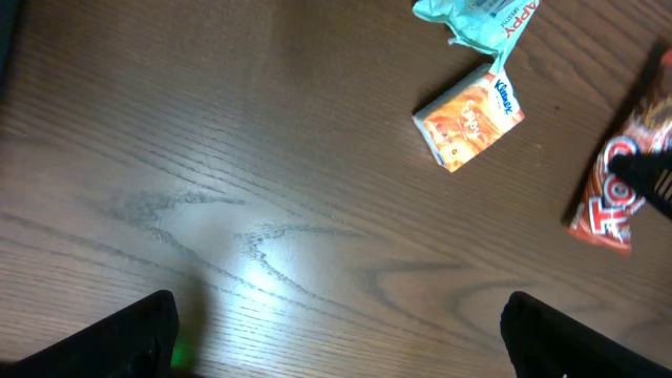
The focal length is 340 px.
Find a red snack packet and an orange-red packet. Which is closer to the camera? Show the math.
Red snack packet: pixel (610, 204), depth ≈ 31.1 cm
Orange-red packet: pixel (467, 119), depth ≈ 25.8 cm
Comparison: 25.8 < 31.1
Closer: orange-red packet
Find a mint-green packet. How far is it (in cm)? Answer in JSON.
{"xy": [486, 22], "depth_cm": 23.0}
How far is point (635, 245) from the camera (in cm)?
35.9
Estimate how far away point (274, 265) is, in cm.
30.1
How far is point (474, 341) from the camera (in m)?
0.366
